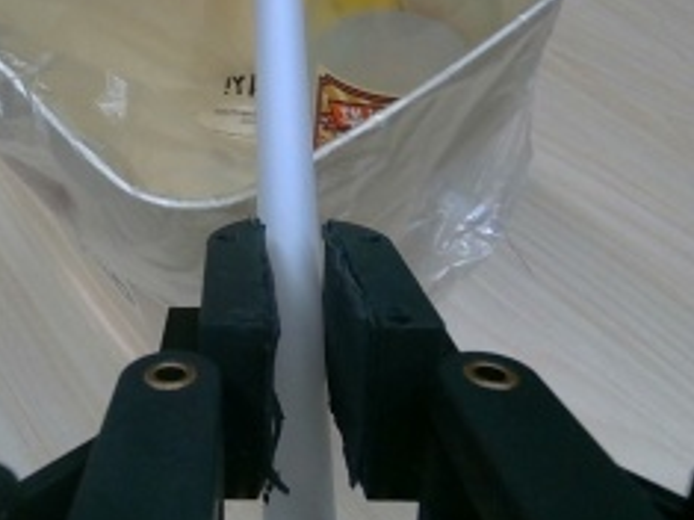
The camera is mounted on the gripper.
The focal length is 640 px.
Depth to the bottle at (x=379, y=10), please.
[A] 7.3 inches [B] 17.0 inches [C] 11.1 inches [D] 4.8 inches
A
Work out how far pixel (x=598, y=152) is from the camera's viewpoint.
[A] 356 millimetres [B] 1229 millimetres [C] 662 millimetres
A
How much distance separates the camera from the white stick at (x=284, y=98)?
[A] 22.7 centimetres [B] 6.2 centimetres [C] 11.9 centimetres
C
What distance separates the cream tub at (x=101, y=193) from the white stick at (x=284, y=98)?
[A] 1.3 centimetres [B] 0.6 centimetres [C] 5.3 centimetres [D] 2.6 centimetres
C
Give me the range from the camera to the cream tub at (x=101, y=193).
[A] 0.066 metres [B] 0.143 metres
B
